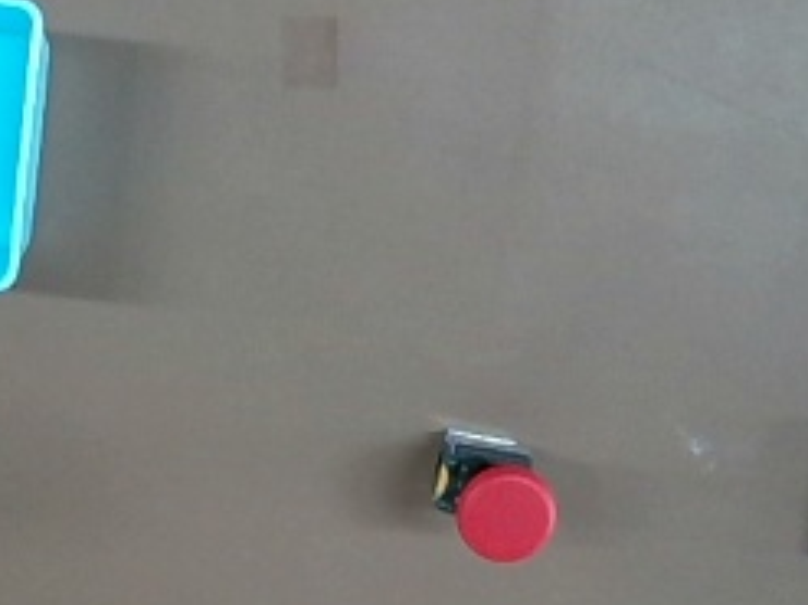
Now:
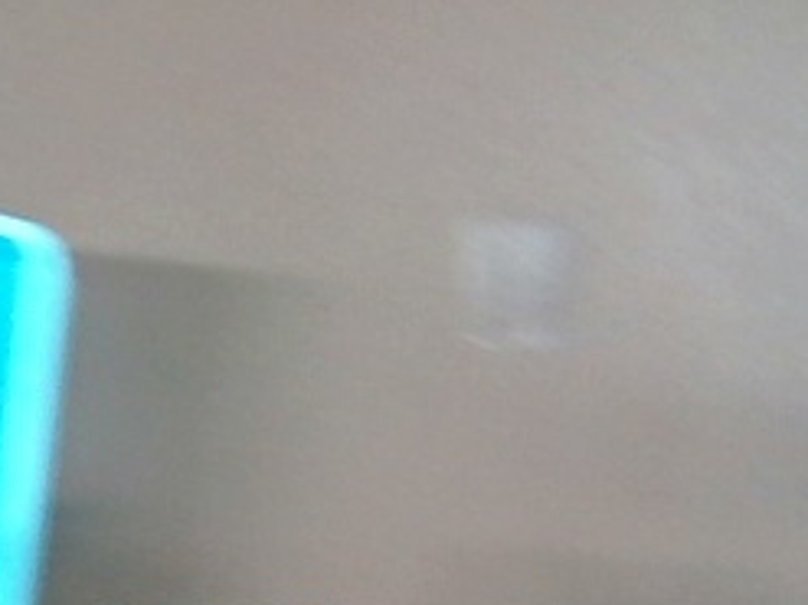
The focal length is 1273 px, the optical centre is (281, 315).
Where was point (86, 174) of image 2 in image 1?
out of view
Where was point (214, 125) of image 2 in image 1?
out of view
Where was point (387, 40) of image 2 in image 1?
out of view
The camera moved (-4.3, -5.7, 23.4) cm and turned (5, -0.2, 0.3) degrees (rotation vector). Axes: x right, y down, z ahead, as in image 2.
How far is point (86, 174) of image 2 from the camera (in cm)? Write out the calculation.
Match in image 1: out of view, so can't triangulate
Depth ≈ 30.6 cm
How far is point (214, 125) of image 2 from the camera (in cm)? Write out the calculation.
Match in image 1: out of view, so can't triangulate
Depth ≈ 30.6 cm
